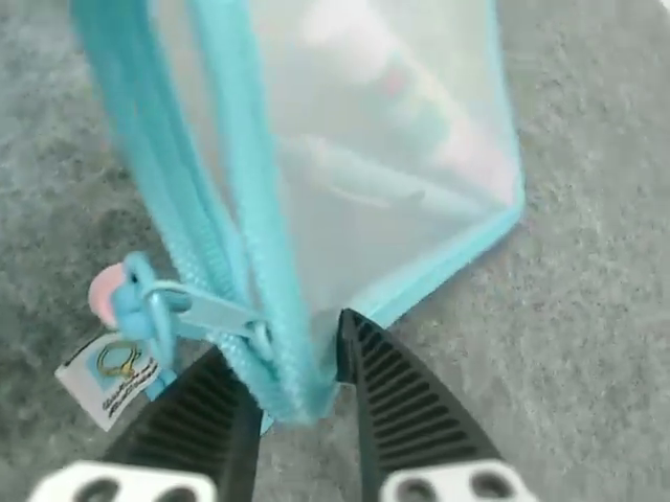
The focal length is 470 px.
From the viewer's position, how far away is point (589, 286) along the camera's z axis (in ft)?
0.850

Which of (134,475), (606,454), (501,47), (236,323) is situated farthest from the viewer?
(501,47)

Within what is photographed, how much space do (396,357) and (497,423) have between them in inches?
5.32

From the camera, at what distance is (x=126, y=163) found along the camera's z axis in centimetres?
19.0

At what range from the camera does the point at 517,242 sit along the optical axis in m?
0.248

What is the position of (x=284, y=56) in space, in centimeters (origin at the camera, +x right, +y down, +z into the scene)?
(-2.7, -8.8, 21.4)

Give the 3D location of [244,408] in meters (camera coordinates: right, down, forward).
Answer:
(-0.021, 0.033, 0.099)

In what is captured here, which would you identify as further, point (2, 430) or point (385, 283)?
point (385, 283)

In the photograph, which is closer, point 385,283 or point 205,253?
point 205,253

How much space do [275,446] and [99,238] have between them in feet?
0.346

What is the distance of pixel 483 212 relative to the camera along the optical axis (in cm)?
23.6

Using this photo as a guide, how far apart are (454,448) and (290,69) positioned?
18.0 cm

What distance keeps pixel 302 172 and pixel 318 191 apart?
0.011m

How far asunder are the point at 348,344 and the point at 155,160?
0.206ft

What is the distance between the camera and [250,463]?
0.308 ft

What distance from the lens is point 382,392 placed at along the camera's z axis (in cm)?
10.1

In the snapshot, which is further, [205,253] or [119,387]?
[119,387]

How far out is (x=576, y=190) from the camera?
0.271 m

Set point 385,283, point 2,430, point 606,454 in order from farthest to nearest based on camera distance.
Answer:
point 606,454, point 385,283, point 2,430

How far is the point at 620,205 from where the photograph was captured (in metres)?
0.281

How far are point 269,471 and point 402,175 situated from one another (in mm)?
140

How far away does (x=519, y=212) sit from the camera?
0.252m

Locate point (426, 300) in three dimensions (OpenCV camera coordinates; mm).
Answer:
(38, 23, 218)
